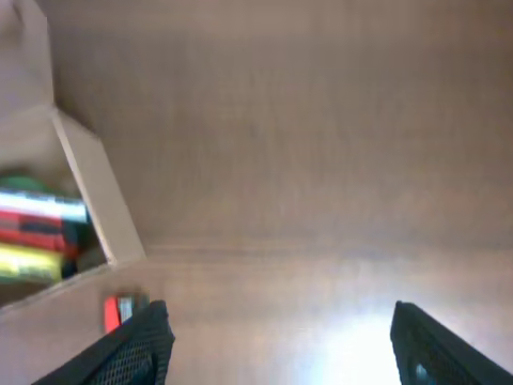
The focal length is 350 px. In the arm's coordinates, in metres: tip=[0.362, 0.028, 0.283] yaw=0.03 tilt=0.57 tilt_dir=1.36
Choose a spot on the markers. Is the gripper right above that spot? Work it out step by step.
Markers: at (10, 227)
Where the gripper would land: (244, 253)
Offset right in the picture ≈ -0.209 m
Offset up in the picture ≈ 0.027 m
Picture right, in the arm's axes = (cos(yaw), sin(yaw)) = (cos(0.03), sin(0.03)) = (1.000, 0.030)
Picture up, in the arm's axes = (-sin(yaw), cos(yaw)) = (-0.030, 1.000)
Move = offset right × picture right + offset up × picture up = -0.209 × (1.000, 0.030) + 0.027 × (-0.030, 1.000) = (-0.210, 0.021) m
New position = tip + move = (0.362, 0.028) + (-0.210, 0.021) = (0.152, 0.049) m
Distance to move = √((-0.210)² + 0.021²) = 0.211 m
Lined up (within 0.02 m)? 0.211 ≥ 0.02, so no
